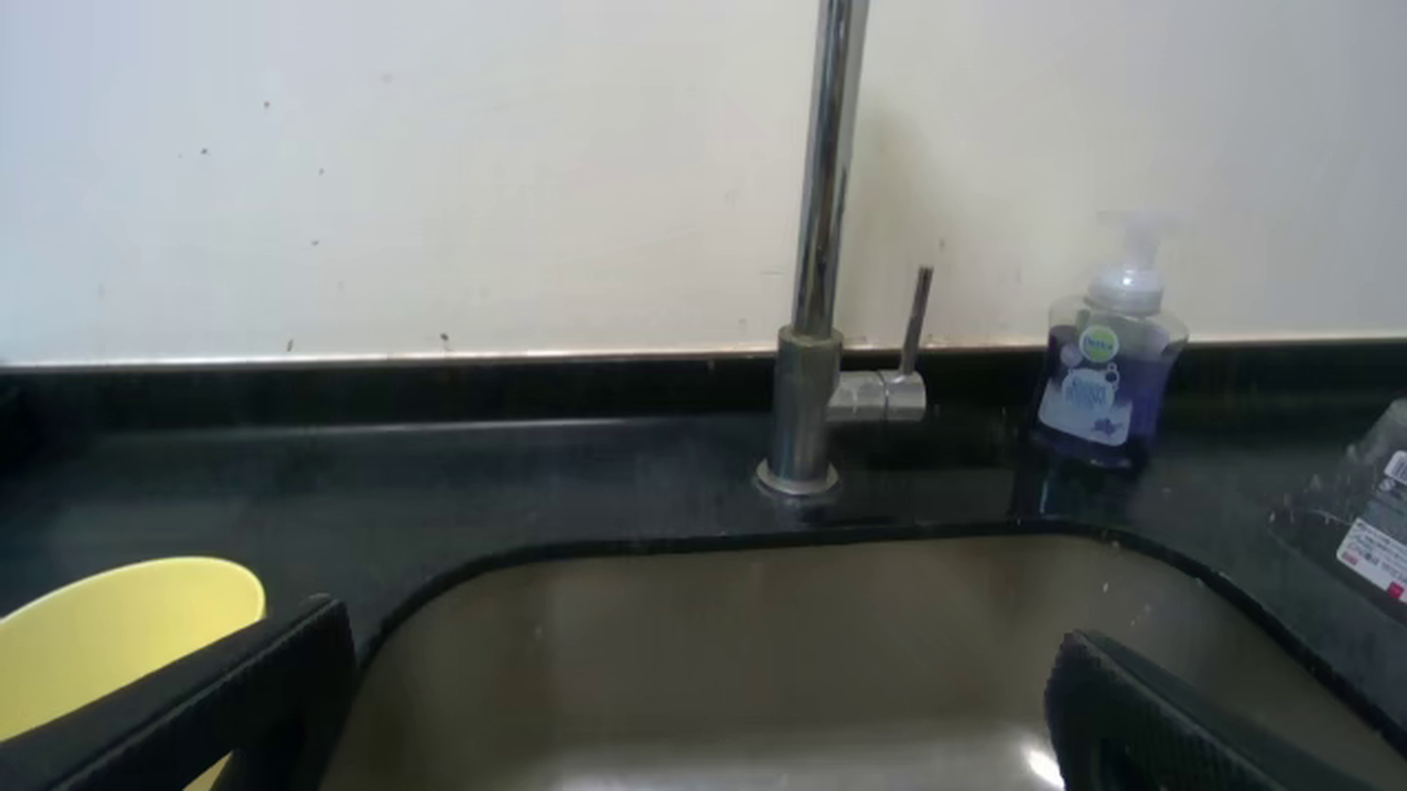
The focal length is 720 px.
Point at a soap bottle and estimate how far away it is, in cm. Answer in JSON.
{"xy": [1115, 339], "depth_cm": 45.0}
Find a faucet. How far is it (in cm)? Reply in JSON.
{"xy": [823, 396], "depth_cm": 40.9}
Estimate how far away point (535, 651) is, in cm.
37.9
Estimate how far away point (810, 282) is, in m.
0.392
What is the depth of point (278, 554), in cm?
36.5
